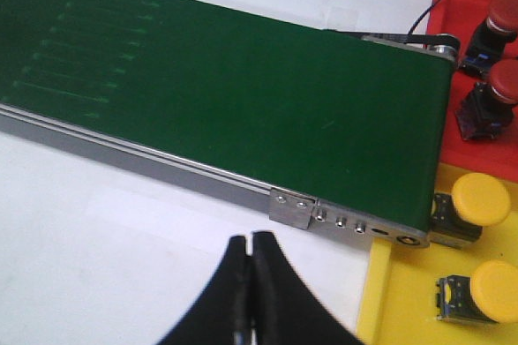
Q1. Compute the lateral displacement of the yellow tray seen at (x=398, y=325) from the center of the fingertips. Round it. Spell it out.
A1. Right by eleven centimetres

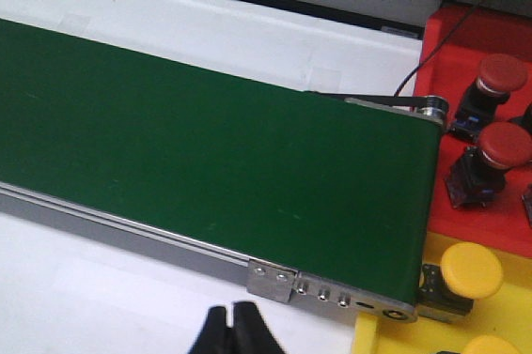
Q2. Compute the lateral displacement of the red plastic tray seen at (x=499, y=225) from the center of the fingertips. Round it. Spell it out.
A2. Right by twenty-two centimetres

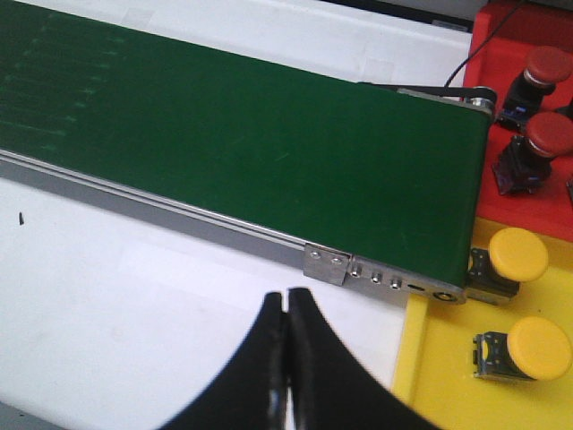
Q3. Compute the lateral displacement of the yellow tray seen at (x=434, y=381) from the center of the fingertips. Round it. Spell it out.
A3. Right by eleven centimetres

